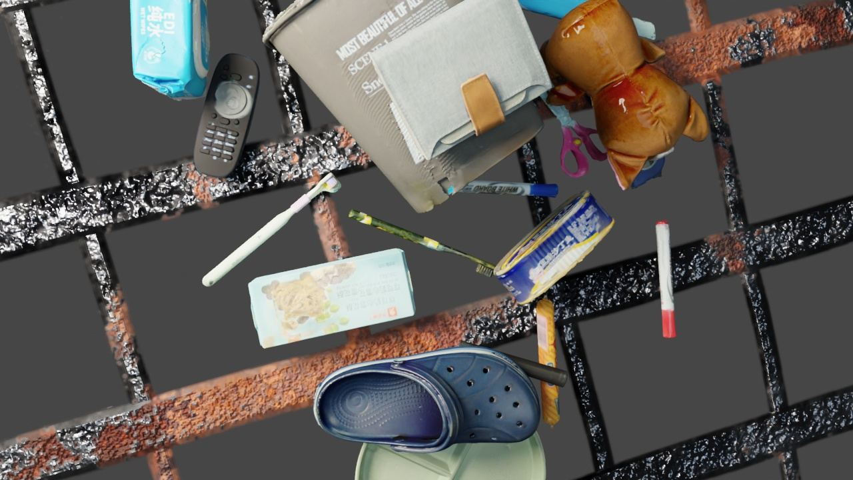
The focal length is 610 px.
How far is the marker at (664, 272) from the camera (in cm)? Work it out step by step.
Opposite edges: (661, 221), (669, 338)
Physical size across the view ~ 14.6 cm
Apparent size = sqrt((669 - 661)**2 + (338 - 221)**2) = 117 px
Distance from the camera = focal length * physical size / apparent size = 610 * 14.6 / 117 = 76.1 cm
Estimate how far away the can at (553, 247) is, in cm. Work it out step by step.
Opposite edges: (506, 289), (602, 206)
Physical size across the view ~ 14.5 cm
Apparent size = sqrt((602 - 506)**2 + (289 - 206)**2) = 127 px
Distance from the camera = focal length * physical size / apparent size = 610 * 14.5 / 127 = 69.6 cm
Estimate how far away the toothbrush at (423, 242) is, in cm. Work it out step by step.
Opposite edges: (350, 210), (493, 272)
Physical size across the view ~ 18.3 cm
Apparent size = sqrt((493 - 350)**2 + (272 - 210)**2) = 156 px
Distance from the camera = focal length * physical size / apparent size = 610 * 18.3 / 156 = 71.6 cm
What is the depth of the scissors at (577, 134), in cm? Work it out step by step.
Opposite edges: (547, 92), (576, 177)
Physical size across the view ~ 10.8 cm
Apparent size = sqrt((576 - 547)**2 + (177 - 92)**2) = 90 px
Distance from the camera = focal length * physical size / apparent size = 610 * 10.8 / 90 = 73.2 cm
